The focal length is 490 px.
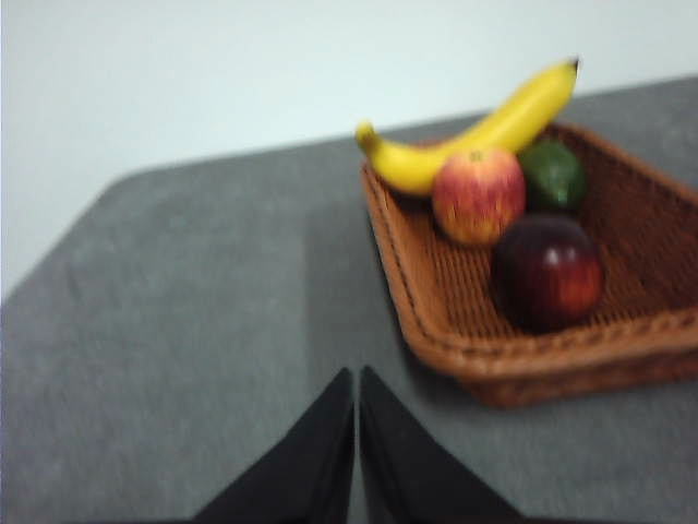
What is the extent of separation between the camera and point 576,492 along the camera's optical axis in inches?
8.57

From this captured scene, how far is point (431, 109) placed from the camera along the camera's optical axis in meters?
0.720

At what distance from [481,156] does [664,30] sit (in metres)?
0.548

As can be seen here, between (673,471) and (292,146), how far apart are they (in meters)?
0.597

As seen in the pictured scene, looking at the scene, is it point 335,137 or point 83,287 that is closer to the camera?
point 83,287

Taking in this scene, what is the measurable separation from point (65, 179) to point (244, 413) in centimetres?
57.3

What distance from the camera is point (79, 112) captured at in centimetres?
65.5

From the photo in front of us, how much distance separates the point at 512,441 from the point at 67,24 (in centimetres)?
67.5

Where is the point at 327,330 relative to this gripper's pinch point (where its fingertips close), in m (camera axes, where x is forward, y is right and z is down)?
(0.215, -0.021, 0.017)

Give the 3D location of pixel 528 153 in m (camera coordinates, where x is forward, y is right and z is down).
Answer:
(0.397, 0.137, -0.087)

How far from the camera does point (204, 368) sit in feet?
1.056

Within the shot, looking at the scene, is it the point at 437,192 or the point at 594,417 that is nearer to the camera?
the point at 594,417

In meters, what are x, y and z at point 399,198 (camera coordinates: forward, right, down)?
(0.426, 0.037, -0.056)

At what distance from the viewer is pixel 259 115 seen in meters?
0.690

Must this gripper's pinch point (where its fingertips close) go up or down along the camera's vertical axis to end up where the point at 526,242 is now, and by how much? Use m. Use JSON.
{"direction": "up", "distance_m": 0.041}

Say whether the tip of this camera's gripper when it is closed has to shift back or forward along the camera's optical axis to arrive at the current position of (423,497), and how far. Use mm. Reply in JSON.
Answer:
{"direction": "back", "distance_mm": 52}

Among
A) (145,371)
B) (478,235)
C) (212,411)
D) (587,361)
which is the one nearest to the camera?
(587,361)

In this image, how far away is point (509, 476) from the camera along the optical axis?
228 millimetres

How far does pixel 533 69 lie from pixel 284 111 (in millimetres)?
360

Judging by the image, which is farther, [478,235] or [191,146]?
[191,146]

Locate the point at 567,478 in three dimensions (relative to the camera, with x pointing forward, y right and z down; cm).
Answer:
(22.4, 9.5, 9.7)

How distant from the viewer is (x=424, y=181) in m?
0.405

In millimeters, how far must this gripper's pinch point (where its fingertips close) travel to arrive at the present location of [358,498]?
133

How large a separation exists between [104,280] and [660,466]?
16.91 inches

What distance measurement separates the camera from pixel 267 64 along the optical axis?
2.157 ft

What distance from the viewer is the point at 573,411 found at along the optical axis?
254 mm

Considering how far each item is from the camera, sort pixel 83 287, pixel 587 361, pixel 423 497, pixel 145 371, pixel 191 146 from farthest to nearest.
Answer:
pixel 191 146
pixel 83 287
pixel 145 371
pixel 587 361
pixel 423 497
